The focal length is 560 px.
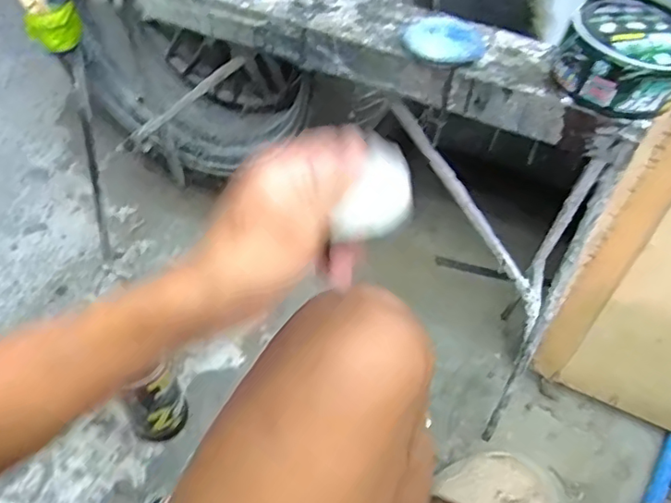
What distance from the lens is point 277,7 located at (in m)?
0.592

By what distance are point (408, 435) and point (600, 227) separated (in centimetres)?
43.9

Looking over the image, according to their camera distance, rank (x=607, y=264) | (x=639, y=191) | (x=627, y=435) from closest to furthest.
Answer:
(x=639, y=191), (x=607, y=264), (x=627, y=435)

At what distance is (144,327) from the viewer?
0.303 m

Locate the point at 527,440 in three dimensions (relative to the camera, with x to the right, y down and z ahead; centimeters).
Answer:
(29.3, 28.8, 85.2)

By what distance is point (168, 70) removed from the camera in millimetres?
1096

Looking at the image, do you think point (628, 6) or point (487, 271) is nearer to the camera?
point (628, 6)

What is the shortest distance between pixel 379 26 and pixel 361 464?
437 millimetres

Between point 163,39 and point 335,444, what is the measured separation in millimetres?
948

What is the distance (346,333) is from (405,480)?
0.477ft

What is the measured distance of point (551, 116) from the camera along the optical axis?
528 millimetres

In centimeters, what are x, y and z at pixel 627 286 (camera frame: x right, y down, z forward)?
(38.5, 4.6, 73.2)

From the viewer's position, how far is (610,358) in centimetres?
81.8

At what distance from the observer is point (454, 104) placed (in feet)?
1.846

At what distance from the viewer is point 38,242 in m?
1.032

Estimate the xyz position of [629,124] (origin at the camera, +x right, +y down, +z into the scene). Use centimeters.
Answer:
(26.8, -11.6, 50.2)

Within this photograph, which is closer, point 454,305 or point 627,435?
point 627,435

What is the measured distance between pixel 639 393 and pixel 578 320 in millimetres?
158

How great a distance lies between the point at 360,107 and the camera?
84.9cm

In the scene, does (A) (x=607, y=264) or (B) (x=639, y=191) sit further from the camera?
(A) (x=607, y=264)

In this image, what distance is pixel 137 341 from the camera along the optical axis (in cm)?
30.9

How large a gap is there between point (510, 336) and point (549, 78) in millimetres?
532

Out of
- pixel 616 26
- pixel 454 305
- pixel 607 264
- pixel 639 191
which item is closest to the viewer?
pixel 616 26
